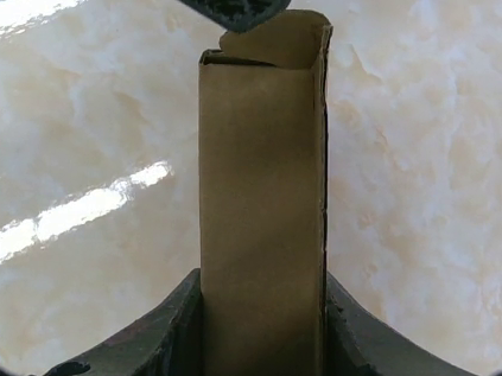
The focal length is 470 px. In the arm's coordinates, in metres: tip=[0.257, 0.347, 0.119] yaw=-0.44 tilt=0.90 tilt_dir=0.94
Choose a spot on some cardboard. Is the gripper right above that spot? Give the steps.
Cardboard: at (261, 83)
Where the gripper would land: (264, 280)
Offset right in the picture ≈ -0.009 m
Offset up in the picture ≈ 0.053 m
Picture right, in the arm's axes = (cos(yaw), sin(yaw)) = (cos(-0.44), sin(-0.44)) = (0.905, -0.426)
Picture up, in the arm's axes = (-sin(yaw), cos(yaw)) = (0.426, 0.905)
Move = offset right × picture right + offset up × picture up = -0.009 × (0.905, -0.426) + 0.053 × (0.426, 0.905) = (0.014, 0.052) m
Target = tip + move = (0.257, 0.347) + (0.014, 0.052) = (0.271, 0.399) m
Length of the move = √(0.014² + 0.052²) = 0.054 m
Lined up (within 0.02 m)? 0.054 ≥ 0.02, so no
